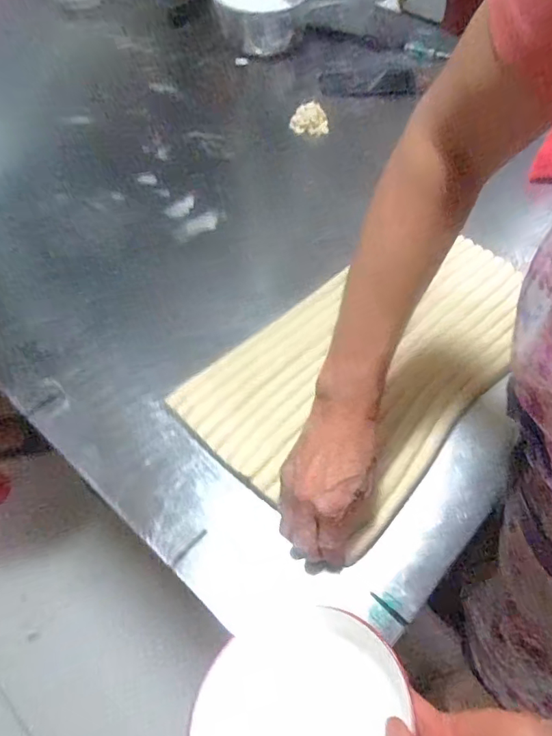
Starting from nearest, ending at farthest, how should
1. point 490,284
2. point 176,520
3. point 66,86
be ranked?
point 176,520
point 490,284
point 66,86

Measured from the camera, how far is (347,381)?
399 millimetres

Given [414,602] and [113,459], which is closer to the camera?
[414,602]

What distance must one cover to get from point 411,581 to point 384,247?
0.934 feet

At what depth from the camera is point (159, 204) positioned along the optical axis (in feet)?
2.548

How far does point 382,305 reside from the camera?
0.373 meters

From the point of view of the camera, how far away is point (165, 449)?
53.1cm

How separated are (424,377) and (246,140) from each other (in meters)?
0.548

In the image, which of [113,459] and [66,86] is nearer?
[113,459]

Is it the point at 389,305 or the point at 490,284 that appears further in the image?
the point at 490,284

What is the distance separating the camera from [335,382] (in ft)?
1.323

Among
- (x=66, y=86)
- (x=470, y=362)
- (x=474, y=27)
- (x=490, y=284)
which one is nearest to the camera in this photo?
(x=474, y=27)

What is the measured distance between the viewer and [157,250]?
0.726 metres

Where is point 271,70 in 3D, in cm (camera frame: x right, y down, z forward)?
(0.2, -54.8, 98.6)

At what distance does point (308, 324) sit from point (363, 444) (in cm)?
22.6

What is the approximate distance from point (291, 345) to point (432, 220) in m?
0.257

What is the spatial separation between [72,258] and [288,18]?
634 mm

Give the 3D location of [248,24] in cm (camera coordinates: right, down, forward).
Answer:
(-3.8, -61.5, 96.6)

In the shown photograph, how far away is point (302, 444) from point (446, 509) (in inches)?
6.46

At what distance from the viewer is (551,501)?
13.54 inches

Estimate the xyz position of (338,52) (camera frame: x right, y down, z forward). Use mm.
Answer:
(129, -605, 1004)

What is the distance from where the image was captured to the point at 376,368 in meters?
0.386

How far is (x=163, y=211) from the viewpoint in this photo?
765 mm
